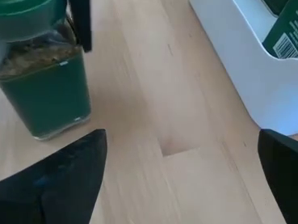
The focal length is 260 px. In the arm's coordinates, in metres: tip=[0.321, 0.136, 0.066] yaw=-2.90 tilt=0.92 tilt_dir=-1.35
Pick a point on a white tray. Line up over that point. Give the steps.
White tray: pixel (242, 74)
Spot straight below the gripper: (173, 188)
Offset right in the image ≈ 0.053 m
Offset up in the image ≈ 0.080 m
Image right, in the arm's axes = (cos(yaw), sin(yaw)) = (cos(-2.90), sin(-2.90)) = (-0.971, -0.239)
Image up, in the arm's axes = (-sin(yaw), cos(yaw)) = (0.239, -0.971)
Move = offset right × image right + offset up × image up = 0.053 × (-0.971, -0.239) + 0.080 × (0.239, -0.971) = (-0.032, -0.090) m
New position = tip + move = (0.321, 0.136) + (-0.032, -0.090) = (0.289, 0.046) m
Distance to move = √((-0.032)² + (-0.090)²) = 0.096 m
Lined up before the move (within 0.02 m)? 0.096 ≥ 0.02, so no
